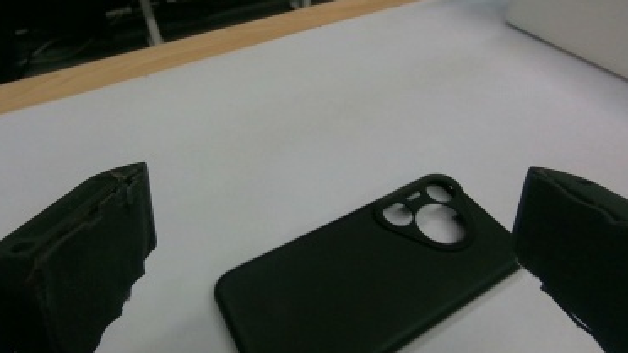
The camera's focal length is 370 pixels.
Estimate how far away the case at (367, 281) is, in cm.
19.4
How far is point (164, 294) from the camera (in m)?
0.196
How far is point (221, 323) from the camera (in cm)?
18.5
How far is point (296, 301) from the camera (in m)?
0.183
